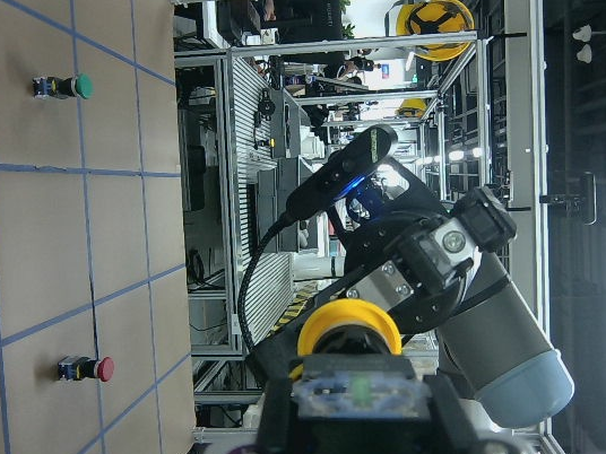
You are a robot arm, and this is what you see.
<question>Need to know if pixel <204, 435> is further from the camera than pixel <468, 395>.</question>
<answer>yes</answer>
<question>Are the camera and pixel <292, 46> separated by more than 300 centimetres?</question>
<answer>no</answer>
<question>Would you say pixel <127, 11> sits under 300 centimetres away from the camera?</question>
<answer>yes</answer>
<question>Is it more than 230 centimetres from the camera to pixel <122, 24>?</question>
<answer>no</answer>
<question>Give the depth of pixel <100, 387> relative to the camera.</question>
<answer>97.9 centimetres</answer>
